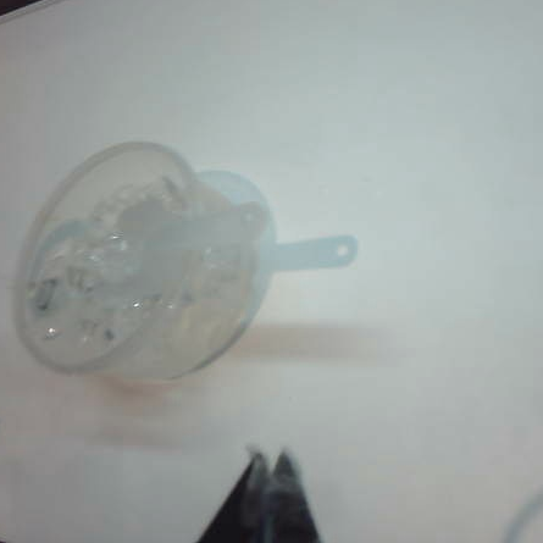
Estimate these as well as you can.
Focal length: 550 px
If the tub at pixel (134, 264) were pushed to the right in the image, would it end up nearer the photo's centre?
yes
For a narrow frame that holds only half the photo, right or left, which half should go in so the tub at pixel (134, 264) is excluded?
right
